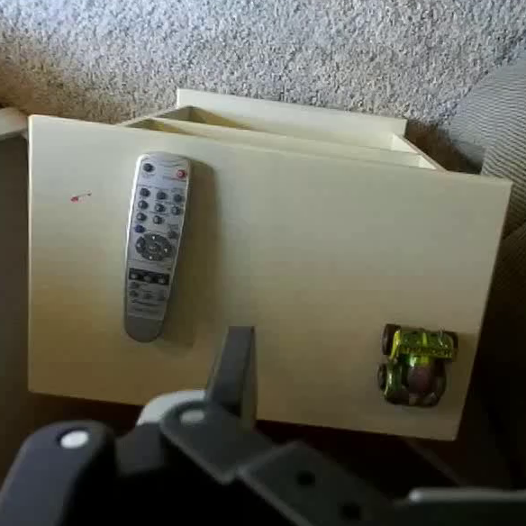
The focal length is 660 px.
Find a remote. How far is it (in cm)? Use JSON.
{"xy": [158, 211], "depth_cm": 56.6}
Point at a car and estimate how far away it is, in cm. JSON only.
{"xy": [418, 348], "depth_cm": 60.5}
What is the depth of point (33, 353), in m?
0.625
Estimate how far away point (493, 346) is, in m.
0.749
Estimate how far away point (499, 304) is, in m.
0.710
